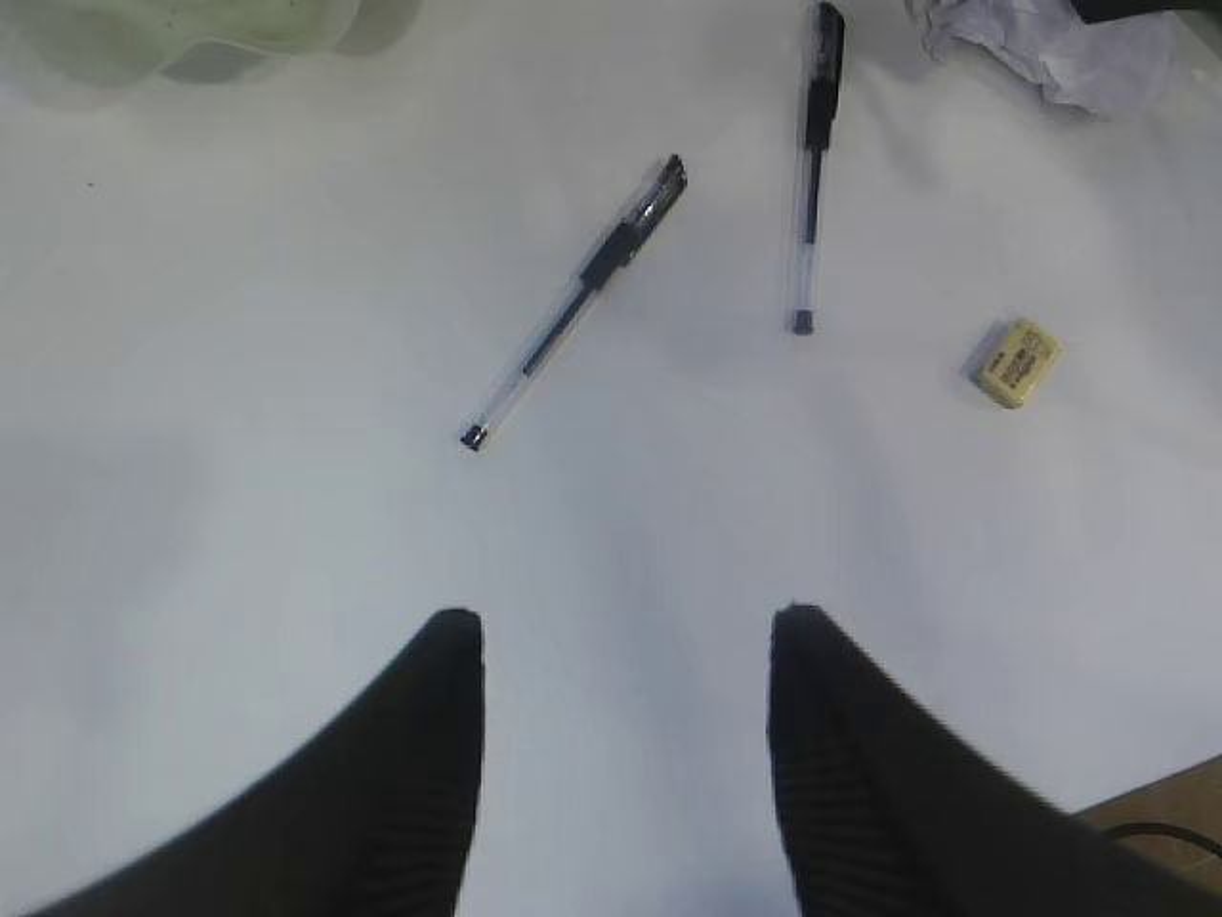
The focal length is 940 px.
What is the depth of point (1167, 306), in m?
0.422
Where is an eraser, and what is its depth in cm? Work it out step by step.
Location: (1016, 362)
Edge pixels: (993, 396), (1043, 331)
Apparent span = sqrt((1043 - 993)^2 + (396 - 331)^2) = 82 px
Actual span: about 3.6 cm
Depth = focal length * actual span / apparent span = 940 * 3.6 / 82 = 41.3 cm
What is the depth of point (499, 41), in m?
0.402
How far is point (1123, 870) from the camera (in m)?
0.065
